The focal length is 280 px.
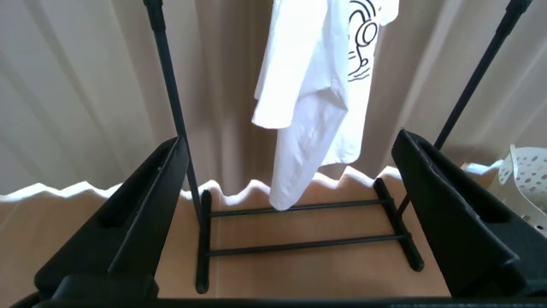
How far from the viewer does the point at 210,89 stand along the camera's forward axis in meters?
0.846

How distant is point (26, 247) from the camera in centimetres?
103.0

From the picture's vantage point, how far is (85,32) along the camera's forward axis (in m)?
0.720

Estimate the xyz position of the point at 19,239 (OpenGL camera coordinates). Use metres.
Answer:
(-0.952, -0.333, -1.053)

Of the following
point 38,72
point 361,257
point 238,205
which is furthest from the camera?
point 238,205

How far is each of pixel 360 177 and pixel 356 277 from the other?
18.48 inches

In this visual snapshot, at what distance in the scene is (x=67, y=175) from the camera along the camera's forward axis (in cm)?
111.4

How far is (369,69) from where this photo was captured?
0.684m

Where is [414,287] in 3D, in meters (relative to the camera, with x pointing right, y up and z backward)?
(0.494, -0.458, -0.940)

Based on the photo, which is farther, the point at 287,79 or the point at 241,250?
the point at 241,250

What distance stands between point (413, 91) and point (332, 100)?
595 millimetres

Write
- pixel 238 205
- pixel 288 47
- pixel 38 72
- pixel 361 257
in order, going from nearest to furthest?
pixel 288 47
pixel 38 72
pixel 361 257
pixel 238 205

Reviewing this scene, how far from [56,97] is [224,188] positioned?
25.23 inches

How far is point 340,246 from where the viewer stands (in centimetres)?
104.8

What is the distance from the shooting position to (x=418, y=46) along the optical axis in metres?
0.825

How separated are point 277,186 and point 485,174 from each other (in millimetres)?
1184

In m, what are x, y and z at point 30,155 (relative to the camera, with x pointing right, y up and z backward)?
(-0.877, -0.010, -1.016)

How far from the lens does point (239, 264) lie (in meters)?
0.994

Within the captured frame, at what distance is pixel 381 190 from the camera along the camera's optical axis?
47.89 inches

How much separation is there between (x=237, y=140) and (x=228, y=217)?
33.6 centimetres

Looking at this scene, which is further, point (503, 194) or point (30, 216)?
point (30, 216)

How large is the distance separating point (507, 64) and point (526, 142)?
1.787ft

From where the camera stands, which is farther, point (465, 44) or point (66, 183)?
point (66, 183)
